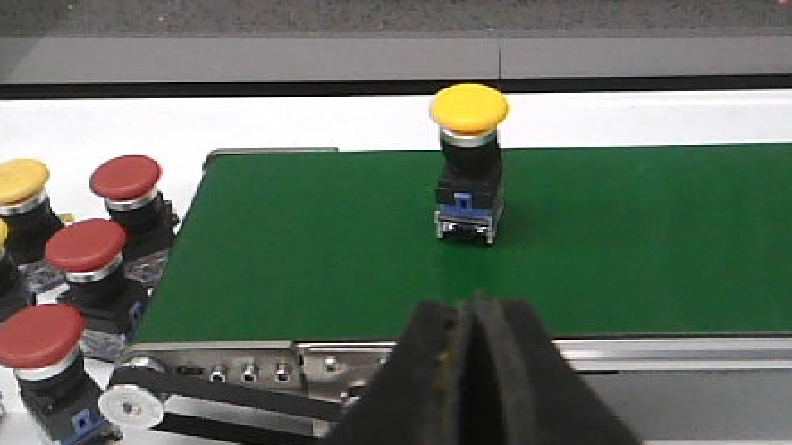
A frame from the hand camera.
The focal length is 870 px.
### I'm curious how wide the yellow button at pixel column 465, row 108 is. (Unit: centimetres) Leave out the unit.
3.6

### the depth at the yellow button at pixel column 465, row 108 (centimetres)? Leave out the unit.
41.4

